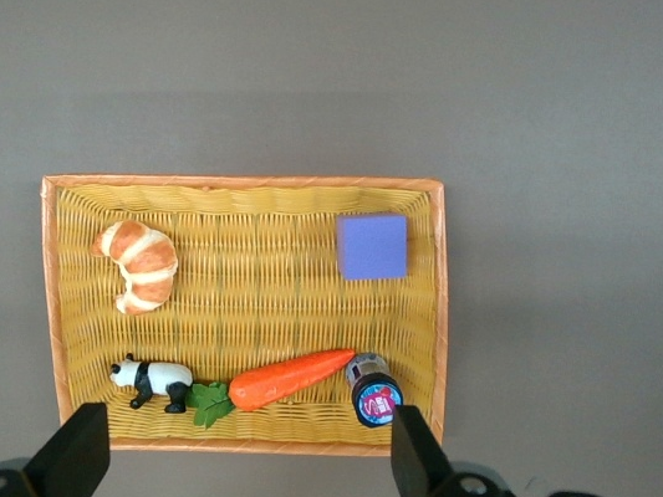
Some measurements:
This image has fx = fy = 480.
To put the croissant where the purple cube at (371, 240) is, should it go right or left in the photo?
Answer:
right
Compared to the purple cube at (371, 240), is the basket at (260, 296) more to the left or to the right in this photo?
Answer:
left
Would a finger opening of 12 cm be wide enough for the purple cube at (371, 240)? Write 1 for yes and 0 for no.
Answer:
1
